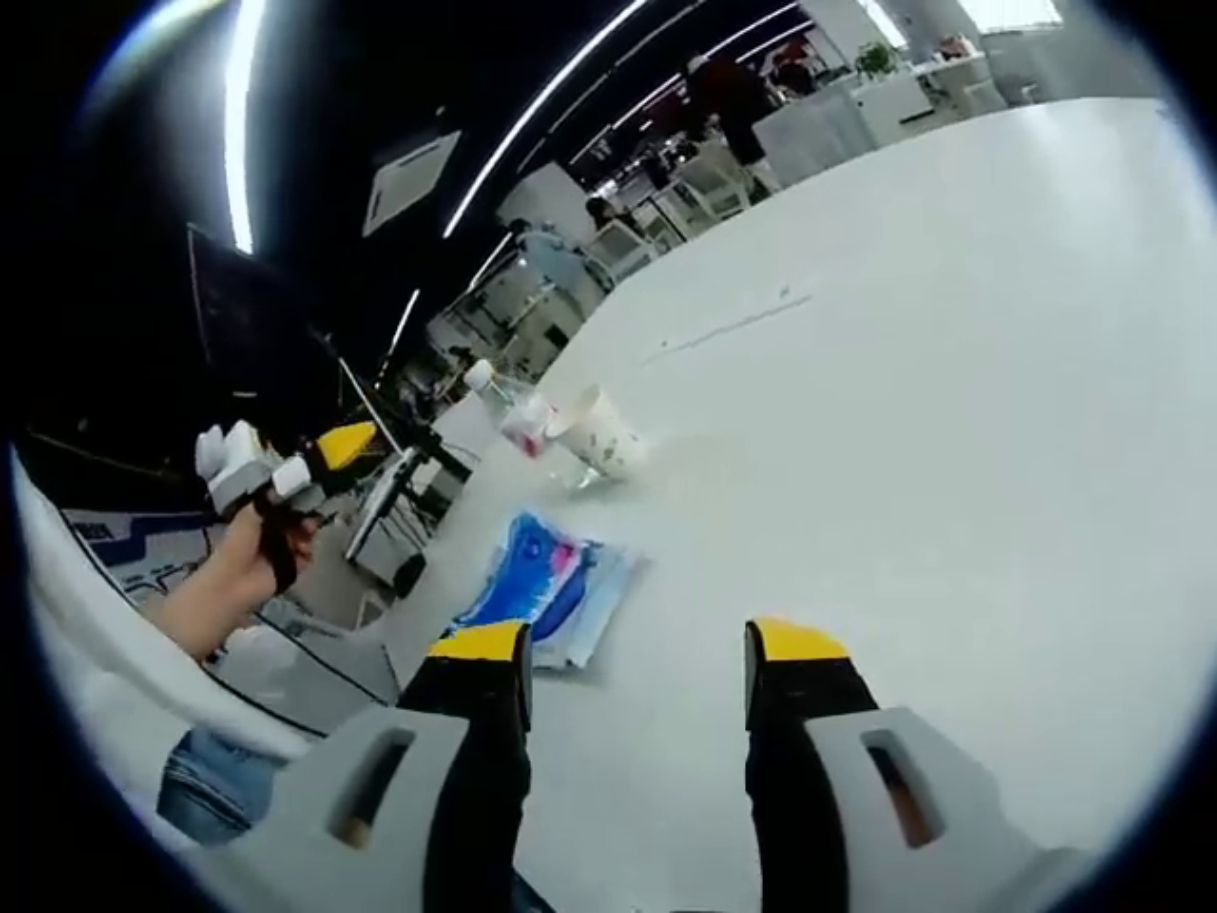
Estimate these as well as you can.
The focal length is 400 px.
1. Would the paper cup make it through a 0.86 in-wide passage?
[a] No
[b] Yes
[a]
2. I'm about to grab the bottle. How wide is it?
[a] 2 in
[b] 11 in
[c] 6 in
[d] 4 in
[a]
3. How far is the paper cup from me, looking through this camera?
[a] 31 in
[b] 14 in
[b]
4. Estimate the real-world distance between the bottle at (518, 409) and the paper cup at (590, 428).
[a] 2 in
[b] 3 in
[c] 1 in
[b]
